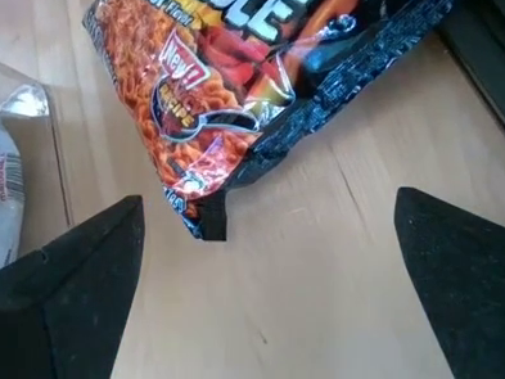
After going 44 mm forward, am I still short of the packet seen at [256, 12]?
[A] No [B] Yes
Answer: A
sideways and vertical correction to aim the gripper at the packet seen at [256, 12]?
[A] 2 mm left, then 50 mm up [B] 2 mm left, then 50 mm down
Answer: A
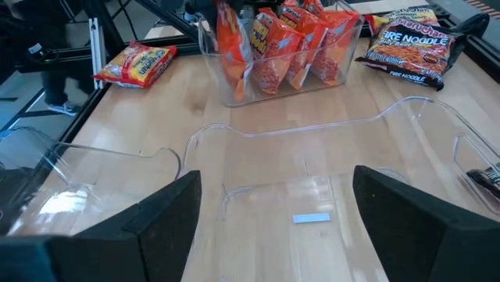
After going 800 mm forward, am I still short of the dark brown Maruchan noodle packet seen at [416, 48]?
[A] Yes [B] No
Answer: B
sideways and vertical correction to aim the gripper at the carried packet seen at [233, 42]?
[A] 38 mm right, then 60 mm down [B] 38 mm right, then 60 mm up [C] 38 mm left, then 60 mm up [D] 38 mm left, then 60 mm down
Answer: C
